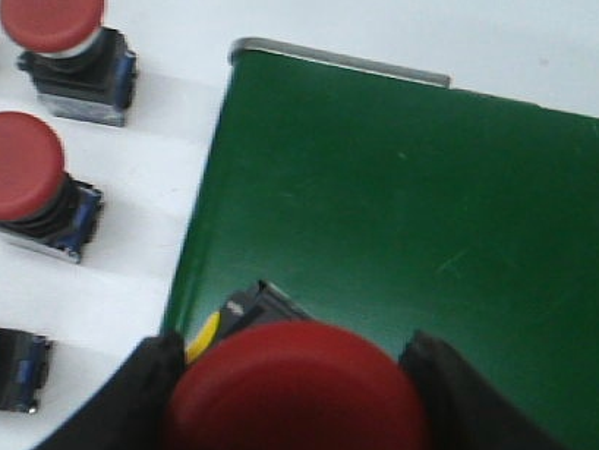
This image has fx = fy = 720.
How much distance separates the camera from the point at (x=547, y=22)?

around 0.345 meters

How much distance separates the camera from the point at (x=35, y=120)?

around 0.243 meters

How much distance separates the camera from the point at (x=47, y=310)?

around 0.300 meters

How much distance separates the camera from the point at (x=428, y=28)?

around 0.343 meters

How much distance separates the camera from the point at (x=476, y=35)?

around 0.342 meters

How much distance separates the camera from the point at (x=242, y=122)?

around 0.252 meters

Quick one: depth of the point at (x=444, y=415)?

around 0.103 meters

